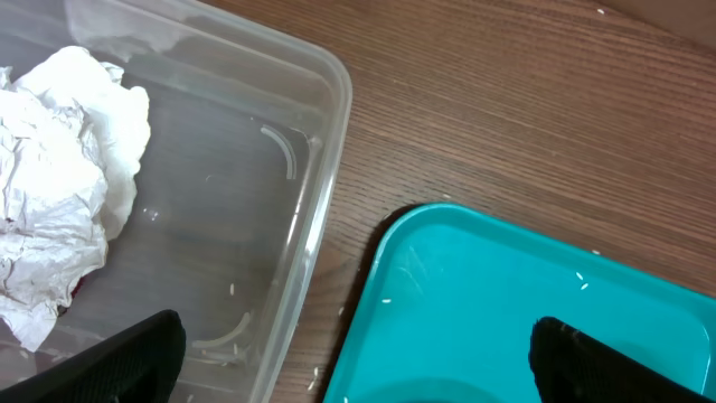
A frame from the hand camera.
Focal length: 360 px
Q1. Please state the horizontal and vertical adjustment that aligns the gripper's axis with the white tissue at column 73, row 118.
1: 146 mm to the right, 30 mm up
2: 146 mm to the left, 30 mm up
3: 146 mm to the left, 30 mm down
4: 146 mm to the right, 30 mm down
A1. 2: 146 mm to the left, 30 mm up

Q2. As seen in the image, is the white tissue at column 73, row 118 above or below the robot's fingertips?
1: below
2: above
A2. 2: above

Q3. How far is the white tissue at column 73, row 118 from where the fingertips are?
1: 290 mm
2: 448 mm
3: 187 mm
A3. 3: 187 mm

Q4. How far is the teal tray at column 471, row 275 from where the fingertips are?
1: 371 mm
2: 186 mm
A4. 2: 186 mm

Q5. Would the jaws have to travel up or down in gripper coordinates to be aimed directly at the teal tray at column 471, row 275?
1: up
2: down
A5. 2: down

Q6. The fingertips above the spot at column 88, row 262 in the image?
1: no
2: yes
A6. 1: no

